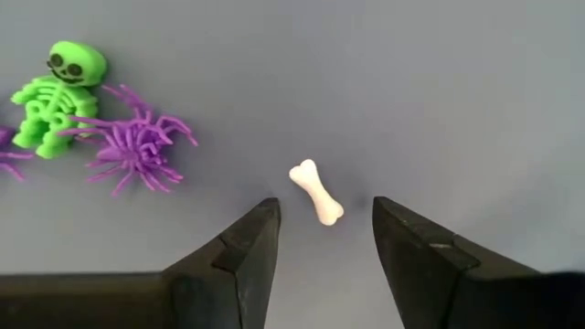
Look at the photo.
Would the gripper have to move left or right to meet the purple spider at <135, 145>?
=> Left.
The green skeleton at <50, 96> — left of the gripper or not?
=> Yes.
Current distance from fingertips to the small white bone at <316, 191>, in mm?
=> About 11 millimetres.
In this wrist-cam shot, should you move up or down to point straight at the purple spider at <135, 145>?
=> Up.
